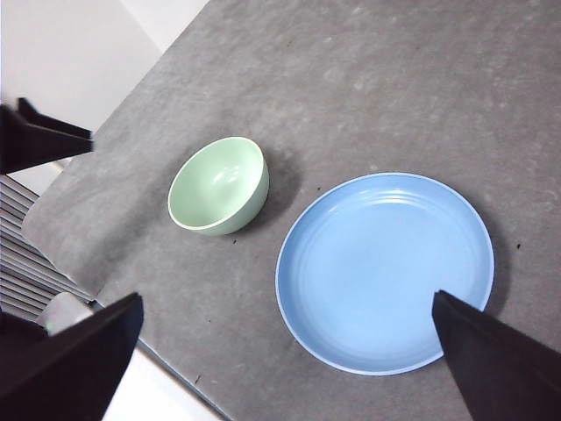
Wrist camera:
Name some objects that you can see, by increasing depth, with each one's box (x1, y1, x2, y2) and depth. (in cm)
- blue plate: [276, 173, 494, 375], 38.4 cm
- light green bowl: [167, 137, 269, 235], 54.2 cm

